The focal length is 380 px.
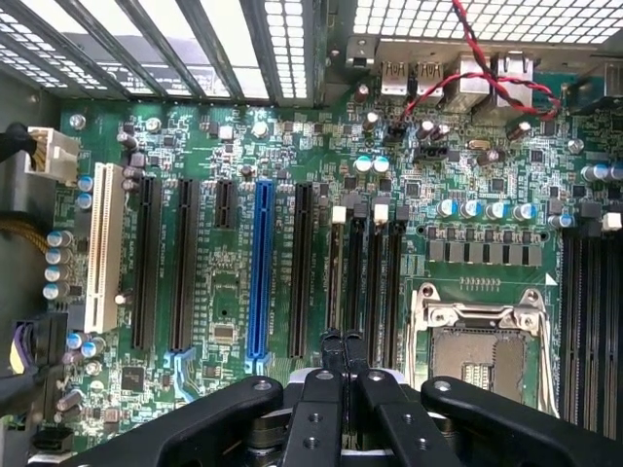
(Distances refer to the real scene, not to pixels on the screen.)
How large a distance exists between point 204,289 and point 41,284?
89mm

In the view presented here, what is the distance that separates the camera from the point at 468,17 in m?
0.154

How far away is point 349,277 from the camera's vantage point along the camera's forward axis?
20.2 centimetres

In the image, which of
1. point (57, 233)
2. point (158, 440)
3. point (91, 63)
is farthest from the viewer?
point (57, 233)

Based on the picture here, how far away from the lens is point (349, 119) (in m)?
0.208

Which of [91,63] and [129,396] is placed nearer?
[91,63]

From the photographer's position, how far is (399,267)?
0.661 ft

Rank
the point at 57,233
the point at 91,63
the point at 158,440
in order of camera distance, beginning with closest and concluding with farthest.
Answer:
the point at 158,440 < the point at 91,63 < the point at 57,233

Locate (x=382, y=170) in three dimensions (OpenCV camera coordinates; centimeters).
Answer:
(3.7, -3.5, 19.8)

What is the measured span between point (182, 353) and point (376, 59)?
6.98 inches

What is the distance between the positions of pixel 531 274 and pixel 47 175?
0.256m

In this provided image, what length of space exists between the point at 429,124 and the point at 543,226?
84 millimetres

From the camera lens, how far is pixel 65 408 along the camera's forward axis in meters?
0.193

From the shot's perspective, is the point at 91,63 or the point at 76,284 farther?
the point at 76,284

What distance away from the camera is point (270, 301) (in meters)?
0.205

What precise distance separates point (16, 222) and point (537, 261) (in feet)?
0.863

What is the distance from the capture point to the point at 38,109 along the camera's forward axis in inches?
7.93

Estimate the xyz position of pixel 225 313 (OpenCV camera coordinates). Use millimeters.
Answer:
(-46, 41, 205)

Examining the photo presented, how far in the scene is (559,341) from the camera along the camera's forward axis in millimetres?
203

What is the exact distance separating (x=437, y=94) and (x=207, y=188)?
0.129 metres

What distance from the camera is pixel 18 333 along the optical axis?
177 millimetres

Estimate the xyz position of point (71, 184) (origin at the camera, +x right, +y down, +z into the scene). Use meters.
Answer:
(-0.129, -0.029, 0.205)

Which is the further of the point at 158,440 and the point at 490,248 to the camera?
the point at 490,248
